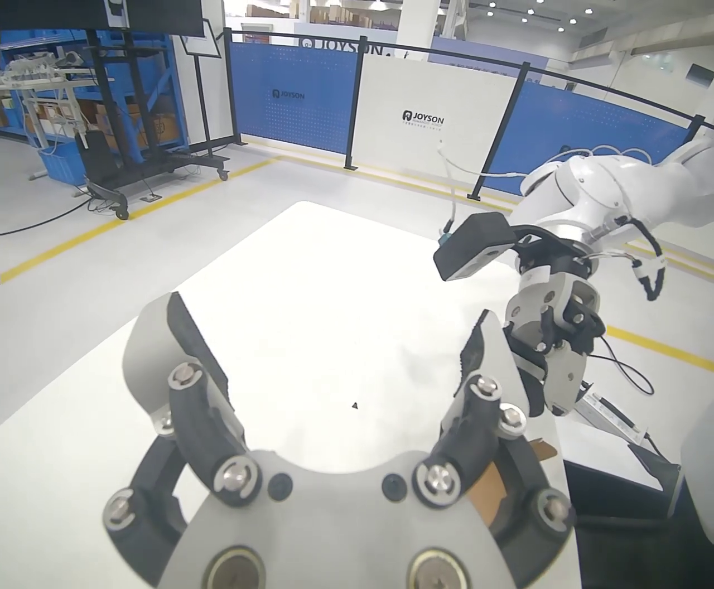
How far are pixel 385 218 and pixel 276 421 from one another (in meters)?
2.102

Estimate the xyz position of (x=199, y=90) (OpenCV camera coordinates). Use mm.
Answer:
(-1352, -2009, 2436)

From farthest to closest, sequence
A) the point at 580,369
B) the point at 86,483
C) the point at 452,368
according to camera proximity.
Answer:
the point at 452,368 > the point at 86,483 > the point at 580,369

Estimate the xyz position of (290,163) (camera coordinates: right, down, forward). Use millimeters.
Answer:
(-564, -1538, 2981)

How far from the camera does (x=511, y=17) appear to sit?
381.4 cm

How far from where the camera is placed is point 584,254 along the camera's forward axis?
0.770 feet

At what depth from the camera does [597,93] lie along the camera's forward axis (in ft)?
6.624

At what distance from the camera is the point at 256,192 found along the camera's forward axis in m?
2.272

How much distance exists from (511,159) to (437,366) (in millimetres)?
2936

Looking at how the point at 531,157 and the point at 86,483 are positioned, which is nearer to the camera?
the point at 86,483

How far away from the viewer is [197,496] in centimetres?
23.3

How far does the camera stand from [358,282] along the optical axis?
1.682 ft

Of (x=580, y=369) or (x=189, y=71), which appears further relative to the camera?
(x=189, y=71)

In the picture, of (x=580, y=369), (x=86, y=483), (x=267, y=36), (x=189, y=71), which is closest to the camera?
(x=580, y=369)

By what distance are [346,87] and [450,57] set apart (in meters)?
0.990

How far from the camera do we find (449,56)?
2250mm

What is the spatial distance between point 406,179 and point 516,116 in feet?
3.691

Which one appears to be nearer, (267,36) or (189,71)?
(189,71)

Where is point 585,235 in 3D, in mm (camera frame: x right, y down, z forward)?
(230, -61, 238)

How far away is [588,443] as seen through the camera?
590 millimetres

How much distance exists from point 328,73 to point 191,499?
339.4 centimetres

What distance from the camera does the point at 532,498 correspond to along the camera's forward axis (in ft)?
0.201

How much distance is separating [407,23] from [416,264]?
4.197m
